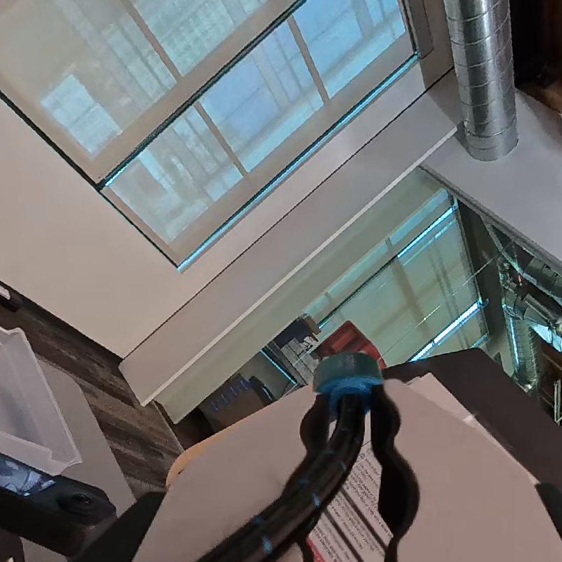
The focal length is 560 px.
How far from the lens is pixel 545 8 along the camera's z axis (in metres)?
3.685

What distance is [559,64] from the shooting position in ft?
12.625

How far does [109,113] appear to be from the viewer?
325.4 cm

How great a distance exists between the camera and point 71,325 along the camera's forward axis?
3.601 meters

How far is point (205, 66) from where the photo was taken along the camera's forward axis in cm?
338.7

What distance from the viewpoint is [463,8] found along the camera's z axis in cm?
302.8

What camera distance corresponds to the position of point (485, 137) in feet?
11.614

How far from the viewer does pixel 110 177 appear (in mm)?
3376
